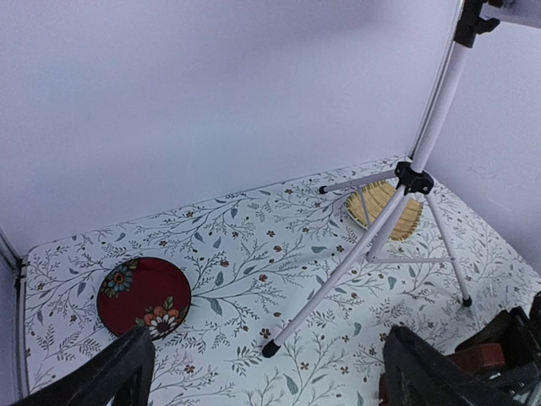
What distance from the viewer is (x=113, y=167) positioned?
0.467m

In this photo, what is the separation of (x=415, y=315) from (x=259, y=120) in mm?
480

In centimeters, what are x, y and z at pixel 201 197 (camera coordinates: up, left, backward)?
(0.4, 14.4, -61.5)

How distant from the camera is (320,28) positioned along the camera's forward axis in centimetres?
48.4

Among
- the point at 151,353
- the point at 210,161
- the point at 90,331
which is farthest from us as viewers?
the point at 210,161

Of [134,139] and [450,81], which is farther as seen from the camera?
[134,139]

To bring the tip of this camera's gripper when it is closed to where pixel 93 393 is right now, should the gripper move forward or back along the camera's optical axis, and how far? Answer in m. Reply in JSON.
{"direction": "back", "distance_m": 0.040}

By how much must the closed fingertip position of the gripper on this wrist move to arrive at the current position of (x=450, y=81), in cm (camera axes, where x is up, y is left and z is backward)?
(18.9, -21.3, -17.8)

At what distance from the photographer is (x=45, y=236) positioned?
0.464 m

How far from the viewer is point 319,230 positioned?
59.4 centimetres

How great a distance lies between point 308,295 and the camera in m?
0.472

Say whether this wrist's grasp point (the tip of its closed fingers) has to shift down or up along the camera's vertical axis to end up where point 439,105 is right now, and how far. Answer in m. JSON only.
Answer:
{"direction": "up", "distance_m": 0.166}

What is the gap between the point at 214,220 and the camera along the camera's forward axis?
1.915 ft

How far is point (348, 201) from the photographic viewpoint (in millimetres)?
623

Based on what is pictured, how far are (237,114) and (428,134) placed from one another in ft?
1.127

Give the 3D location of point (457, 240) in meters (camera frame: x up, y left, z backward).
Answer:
(-0.102, -0.473, -0.608)

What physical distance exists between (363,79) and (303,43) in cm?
20.5

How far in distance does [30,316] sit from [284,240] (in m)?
0.504

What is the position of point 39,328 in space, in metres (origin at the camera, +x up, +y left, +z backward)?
(-0.215, 0.381, -0.341)

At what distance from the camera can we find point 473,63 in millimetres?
635

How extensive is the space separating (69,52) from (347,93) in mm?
569

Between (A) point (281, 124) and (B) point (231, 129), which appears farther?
(A) point (281, 124)

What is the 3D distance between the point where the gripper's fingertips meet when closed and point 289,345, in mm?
350

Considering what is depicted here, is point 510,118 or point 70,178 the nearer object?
point 70,178

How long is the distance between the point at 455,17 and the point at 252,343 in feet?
3.184

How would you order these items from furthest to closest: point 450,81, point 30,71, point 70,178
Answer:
1. point 70,178
2. point 30,71
3. point 450,81

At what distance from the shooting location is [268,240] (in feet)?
1.835
